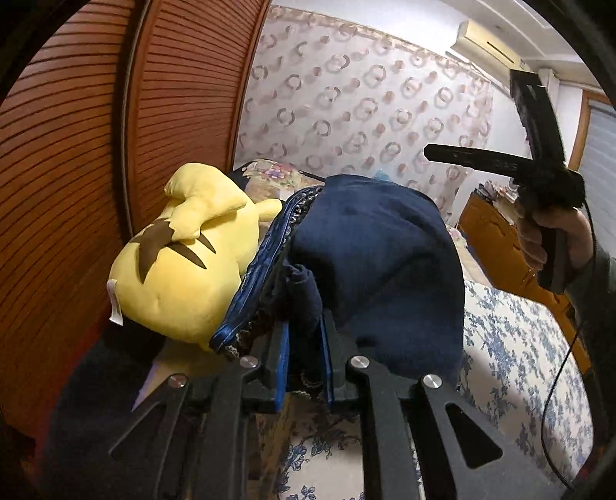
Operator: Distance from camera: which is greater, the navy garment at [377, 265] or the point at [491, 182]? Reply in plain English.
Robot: Seen from the camera, of the navy garment at [377, 265] and the point at [491, 182] the further one is the point at [491, 182].
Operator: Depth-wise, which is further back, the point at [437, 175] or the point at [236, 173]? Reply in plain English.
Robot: Seen from the camera, of the point at [437, 175] and the point at [236, 173] the further one is the point at [437, 175].
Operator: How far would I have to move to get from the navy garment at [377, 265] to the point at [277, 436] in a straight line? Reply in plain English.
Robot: The navy garment at [377, 265] and the point at [277, 436] sit about 0.5ft from each other.
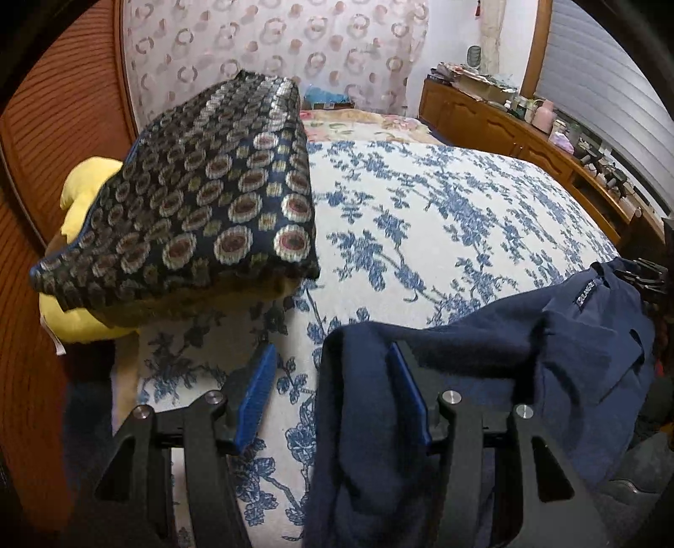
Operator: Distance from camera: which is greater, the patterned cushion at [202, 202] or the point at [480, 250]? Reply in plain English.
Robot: Seen from the camera, of the patterned cushion at [202, 202] and the point at [480, 250] the further one is the point at [480, 250].
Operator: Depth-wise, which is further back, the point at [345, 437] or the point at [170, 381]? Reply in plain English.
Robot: Seen from the camera, of the point at [345, 437] and the point at [170, 381] the further one is the point at [170, 381].
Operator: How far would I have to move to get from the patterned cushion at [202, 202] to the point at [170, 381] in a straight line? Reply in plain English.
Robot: The patterned cushion at [202, 202] and the point at [170, 381] sit about 0.3ft from each other.
